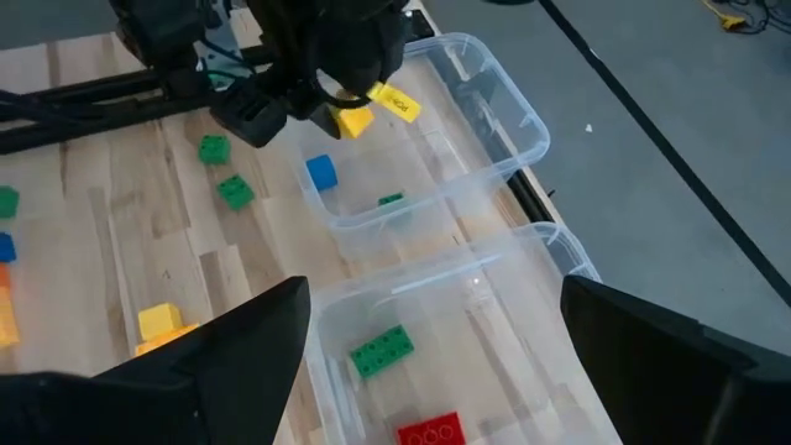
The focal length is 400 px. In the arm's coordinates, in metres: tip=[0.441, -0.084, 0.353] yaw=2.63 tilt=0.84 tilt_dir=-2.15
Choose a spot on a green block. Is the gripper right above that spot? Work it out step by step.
Green block: at (380, 350)
Where the gripper would land: (384, 396)
Error right in the picture ≈ -0.007 m
Error up in the picture ≈ 0.044 m
Picture right, in the arm's axes = (cos(yaw), sin(yaw)) = (cos(2.63), sin(2.63)) = (-0.872, 0.490)
Picture up, in the arm's axes = (-sin(yaw), cos(yaw)) = (-0.490, -0.872)
Move = error right × picture right + error up × picture up = -0.007 × (-0.872, 0.490) + 0.044 × (-0.490, -0.872) = (-0.015, -0.042) m
New position = tip + move = (0.441, -0.084) + (-0.015, -0.042) = (0.426, -0.126) m
Distance to move = √((-0.015)² + (-0.042)²) = 0.045 m
Lined up (within 0.02 m)? 0.045 ≥ 0.02, so no
